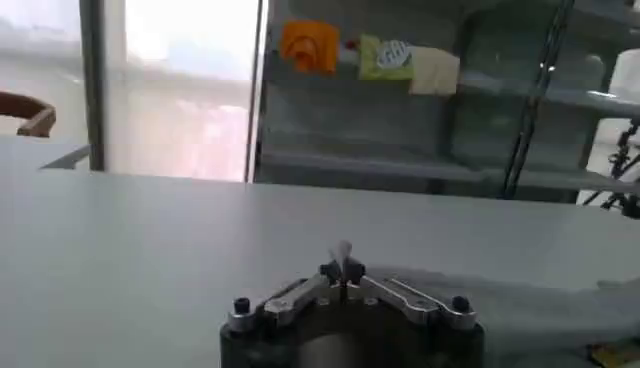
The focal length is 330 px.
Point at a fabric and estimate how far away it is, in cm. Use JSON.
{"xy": [310, 42], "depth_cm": 102.0}
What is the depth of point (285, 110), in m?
1.453
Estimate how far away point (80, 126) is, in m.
1.520
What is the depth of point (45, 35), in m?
1.398
